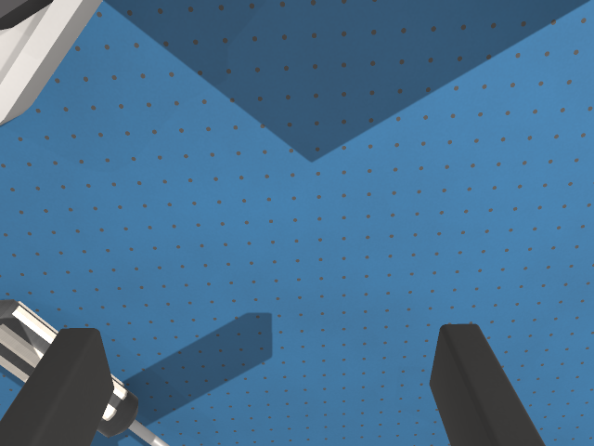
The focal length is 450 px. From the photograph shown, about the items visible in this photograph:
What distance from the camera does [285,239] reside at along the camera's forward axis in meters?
0.154

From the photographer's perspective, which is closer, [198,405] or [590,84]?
[590,84]

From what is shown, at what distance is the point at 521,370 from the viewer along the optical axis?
0.186 metres

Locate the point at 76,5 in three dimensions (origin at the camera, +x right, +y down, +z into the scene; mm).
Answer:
(-51, -51, 105)

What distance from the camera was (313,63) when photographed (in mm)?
126

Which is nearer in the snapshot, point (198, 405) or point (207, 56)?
point (207, 56)

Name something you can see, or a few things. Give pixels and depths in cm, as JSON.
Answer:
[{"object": "screwdriver", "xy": [30, 347], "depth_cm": 15.5}]

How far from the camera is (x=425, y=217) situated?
5.93 inches

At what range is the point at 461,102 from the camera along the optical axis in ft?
0.434

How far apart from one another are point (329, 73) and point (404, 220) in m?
0.054

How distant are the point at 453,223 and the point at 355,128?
0.157 ft

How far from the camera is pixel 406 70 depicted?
128 mm

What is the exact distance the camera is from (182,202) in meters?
0.147

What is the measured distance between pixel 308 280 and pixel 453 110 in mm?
74

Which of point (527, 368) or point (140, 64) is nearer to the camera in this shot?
point (140, 64)

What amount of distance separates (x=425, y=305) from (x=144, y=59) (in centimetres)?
12.6

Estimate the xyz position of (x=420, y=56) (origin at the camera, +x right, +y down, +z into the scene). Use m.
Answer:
(0.034, -0.046, 0.126)

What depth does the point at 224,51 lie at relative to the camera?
0.125 meters
